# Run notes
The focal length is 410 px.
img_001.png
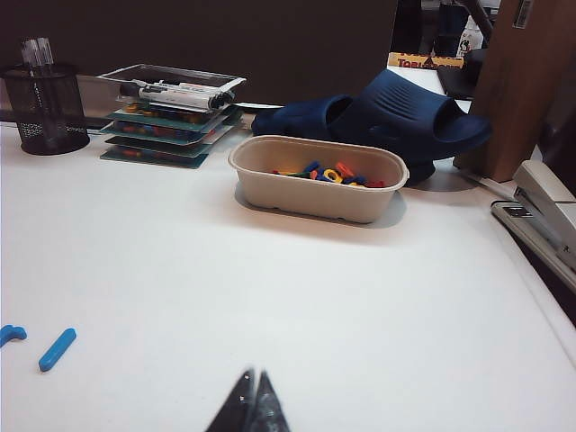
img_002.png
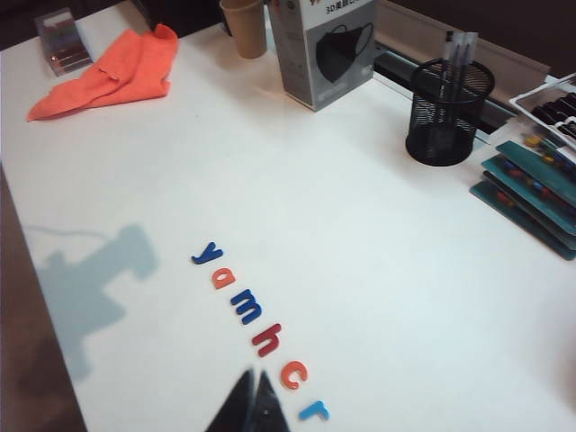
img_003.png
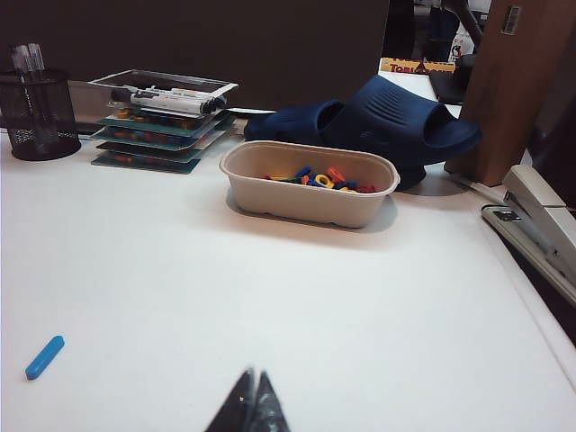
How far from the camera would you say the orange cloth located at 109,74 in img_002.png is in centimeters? 72.9
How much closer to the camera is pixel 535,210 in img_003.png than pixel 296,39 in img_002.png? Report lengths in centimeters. 15.7
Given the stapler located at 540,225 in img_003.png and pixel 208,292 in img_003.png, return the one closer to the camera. pixel 208,292 in img_003.png
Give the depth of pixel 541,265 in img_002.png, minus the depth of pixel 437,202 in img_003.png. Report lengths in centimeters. -7.7
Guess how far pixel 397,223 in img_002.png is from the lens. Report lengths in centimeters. 47.3
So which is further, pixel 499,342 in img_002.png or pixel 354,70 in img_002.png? pixel 354,70 in img_002.png
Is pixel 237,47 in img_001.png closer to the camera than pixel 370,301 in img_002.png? no
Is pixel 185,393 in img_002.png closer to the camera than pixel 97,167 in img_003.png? yes
